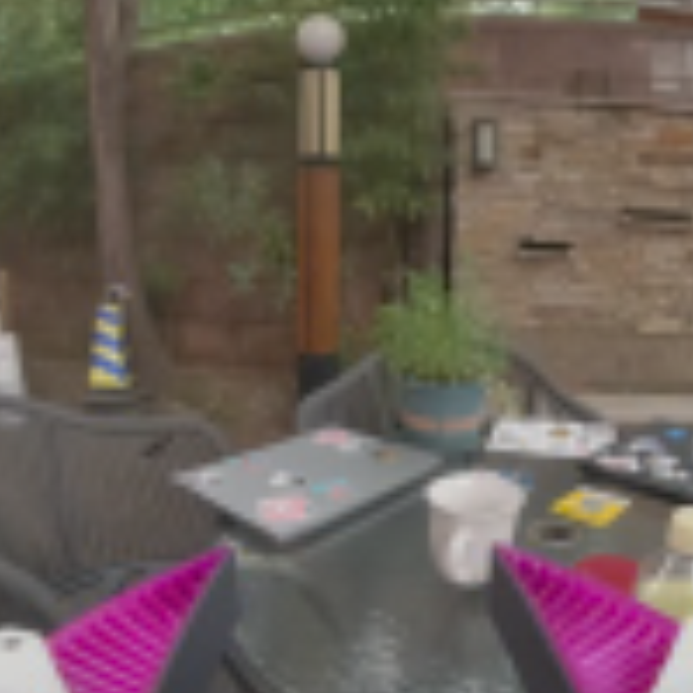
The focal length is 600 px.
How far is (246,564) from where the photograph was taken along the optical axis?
602 millimetres

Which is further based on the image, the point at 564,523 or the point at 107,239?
the point at 107,239

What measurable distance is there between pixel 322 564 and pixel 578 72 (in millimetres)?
3415

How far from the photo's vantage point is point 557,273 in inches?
133.21

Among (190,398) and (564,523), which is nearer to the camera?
(564,523)

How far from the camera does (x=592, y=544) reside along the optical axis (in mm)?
610

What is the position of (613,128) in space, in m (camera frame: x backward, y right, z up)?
(-3.138, 1.561, 1.266)

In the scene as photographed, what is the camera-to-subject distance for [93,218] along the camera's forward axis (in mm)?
3533

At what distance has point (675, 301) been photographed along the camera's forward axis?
10.722ft

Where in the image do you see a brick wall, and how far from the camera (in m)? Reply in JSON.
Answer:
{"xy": [661, 204], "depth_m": 3.169}

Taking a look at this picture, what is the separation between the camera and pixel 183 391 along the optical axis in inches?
148.97

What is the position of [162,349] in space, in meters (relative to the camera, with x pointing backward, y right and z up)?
(-3.700, -1.157, -0.029)

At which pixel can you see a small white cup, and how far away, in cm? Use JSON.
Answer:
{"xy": [467, 530], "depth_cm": 52.7}

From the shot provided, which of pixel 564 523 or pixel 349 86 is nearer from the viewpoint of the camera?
pixel 564 523

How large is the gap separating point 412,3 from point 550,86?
3.104ft

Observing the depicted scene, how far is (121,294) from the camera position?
345.5cm

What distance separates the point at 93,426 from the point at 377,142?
97.25 inches

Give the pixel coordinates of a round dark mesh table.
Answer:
[419,654]

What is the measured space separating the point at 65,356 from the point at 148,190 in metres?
1.269

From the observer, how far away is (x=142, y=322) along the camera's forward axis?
11.848 ft
